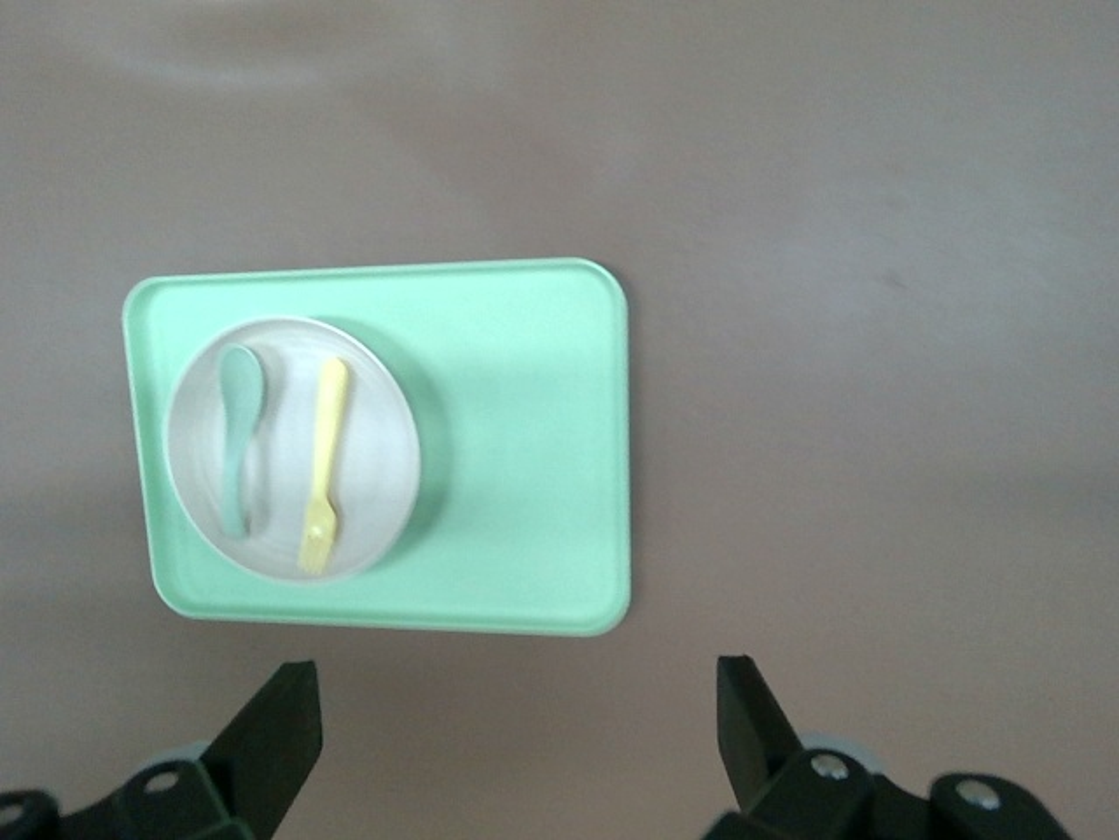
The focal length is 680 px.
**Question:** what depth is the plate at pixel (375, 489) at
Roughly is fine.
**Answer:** 501 millimetres

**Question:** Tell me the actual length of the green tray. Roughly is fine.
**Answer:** 378 millimetres

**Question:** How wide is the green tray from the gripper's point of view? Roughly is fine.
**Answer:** 268 millimetres

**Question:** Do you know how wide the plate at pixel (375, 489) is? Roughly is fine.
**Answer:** 195 millimetres

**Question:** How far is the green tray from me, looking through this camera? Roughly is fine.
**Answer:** 476 millimetres

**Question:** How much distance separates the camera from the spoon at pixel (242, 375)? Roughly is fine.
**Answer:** 496 millimetres

